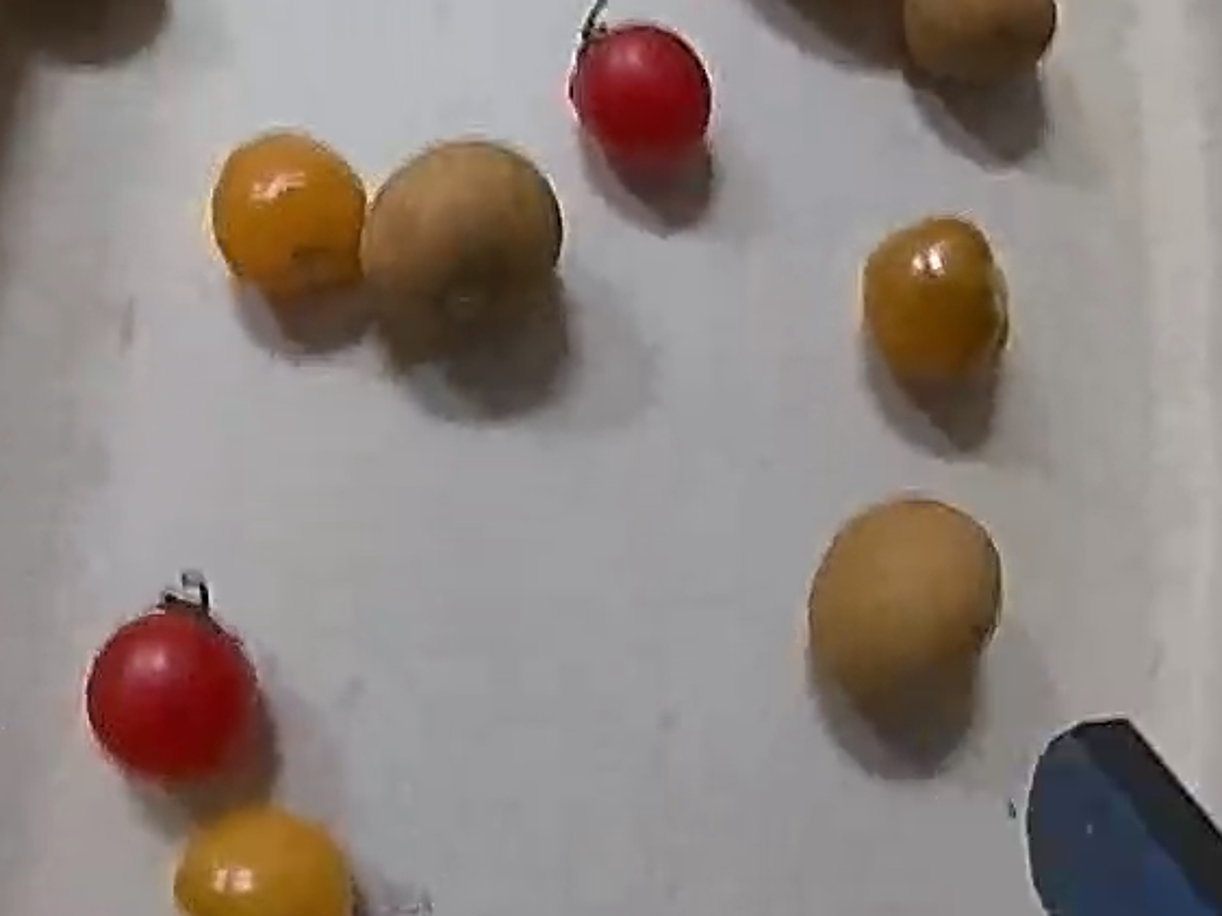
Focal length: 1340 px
If a tool must reach the brown longan-looking fruit @ (979, 7) from the side facing the red cherry tomato @ (643, 87), is that left or right, from the camera's view?
left
From the camera's angle, does the red cherry tomato @ (643, 87) head right if it's pushed at the brown longan-looking fruit @ (979, 7)?
yes
